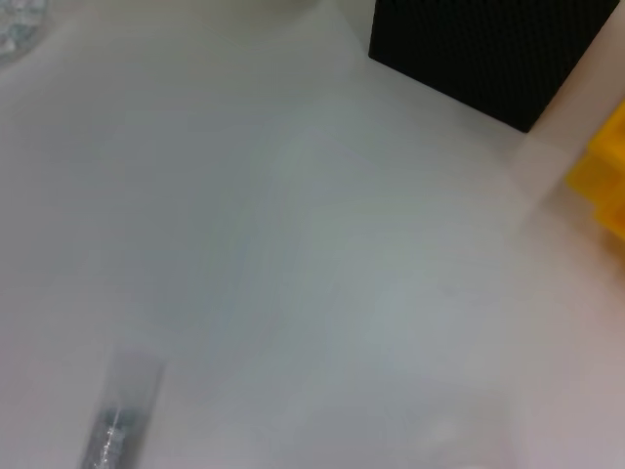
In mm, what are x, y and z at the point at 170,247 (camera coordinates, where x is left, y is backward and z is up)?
(54, -215, -4)

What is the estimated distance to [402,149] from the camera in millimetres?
230

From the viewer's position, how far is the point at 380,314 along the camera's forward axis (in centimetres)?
20.8

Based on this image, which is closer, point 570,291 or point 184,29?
point 570,291

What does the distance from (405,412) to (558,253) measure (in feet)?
0.26

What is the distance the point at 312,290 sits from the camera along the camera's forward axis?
0.690ft

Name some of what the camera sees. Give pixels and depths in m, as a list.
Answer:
- glue stick (116, 439): 0.193 m

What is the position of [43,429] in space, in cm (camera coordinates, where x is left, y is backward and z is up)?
(9.0, -19.4, -6.3)

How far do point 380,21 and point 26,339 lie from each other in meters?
0.17

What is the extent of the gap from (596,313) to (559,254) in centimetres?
2.4

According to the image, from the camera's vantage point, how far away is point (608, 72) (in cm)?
24.1

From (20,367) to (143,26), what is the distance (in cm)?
14.1

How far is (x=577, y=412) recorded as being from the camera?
19.8cm

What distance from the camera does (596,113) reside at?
235mm

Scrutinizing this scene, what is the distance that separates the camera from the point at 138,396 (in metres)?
0.20

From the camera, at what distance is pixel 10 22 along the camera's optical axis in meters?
0.25

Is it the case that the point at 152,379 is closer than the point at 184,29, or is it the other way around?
the point at 152,379
